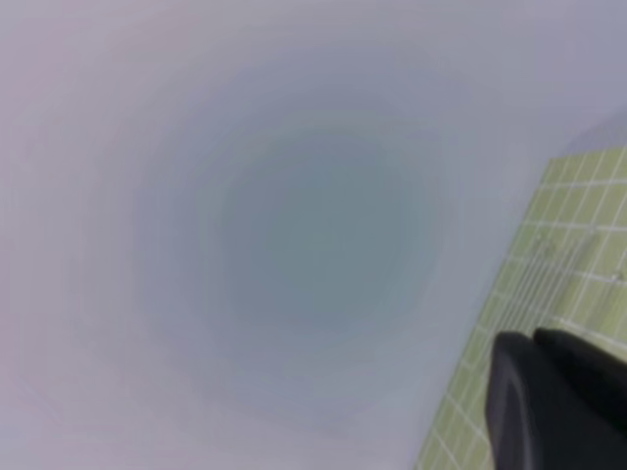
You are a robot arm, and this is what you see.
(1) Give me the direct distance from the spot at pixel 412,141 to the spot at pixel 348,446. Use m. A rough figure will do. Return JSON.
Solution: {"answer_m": 0.41}
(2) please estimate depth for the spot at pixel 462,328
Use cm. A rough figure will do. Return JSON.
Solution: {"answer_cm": 79}
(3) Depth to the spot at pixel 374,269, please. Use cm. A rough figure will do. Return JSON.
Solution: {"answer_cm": 77}
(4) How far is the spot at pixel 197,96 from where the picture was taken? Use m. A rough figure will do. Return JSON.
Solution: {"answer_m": 0.65}
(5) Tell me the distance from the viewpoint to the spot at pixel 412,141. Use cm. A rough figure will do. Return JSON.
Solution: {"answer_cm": 72}
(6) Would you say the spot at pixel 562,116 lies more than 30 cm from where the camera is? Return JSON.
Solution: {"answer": true}
